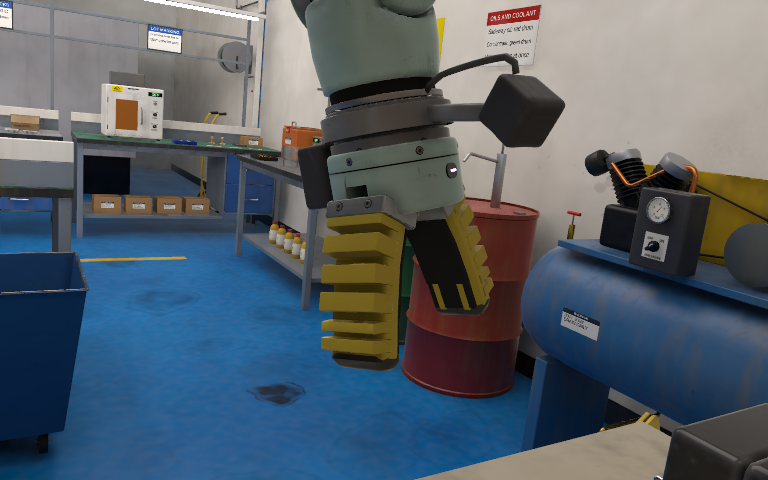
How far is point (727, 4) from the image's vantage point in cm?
224.7

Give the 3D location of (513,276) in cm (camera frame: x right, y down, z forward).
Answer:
(59.9, 16.9, 277.4)

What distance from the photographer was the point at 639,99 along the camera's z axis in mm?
2573

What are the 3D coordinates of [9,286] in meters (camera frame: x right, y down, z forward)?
(-1.377, 0.171, 2.206)

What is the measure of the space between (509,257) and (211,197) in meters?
4.051

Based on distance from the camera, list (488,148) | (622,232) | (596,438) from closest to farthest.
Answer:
1. (596,438)
2. (622,232)
3. (488,148)

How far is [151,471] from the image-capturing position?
79.75 inches

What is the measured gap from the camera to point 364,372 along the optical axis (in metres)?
3.002

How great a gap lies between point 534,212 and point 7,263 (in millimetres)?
2274

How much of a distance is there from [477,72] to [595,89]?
0.885 meters

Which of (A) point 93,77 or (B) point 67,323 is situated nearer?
(B) point 67,323

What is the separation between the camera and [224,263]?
15.714ft

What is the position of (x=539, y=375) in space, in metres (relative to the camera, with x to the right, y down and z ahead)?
(0.589, 0.513, 2.272)

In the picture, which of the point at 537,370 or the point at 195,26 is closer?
the point at 537,370

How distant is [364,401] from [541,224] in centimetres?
125.9

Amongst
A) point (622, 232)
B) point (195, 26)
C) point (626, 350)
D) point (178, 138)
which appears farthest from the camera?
point (195, 26)

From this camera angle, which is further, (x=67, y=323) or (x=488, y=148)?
(x=488, y=148)

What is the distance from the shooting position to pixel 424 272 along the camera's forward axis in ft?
1.191

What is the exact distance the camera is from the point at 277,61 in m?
6.243

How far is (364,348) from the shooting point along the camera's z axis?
278 millimetres

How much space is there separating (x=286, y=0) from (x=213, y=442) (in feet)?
16.180

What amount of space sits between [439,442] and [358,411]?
38.8 centimetres

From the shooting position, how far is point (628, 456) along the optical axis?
761 mm
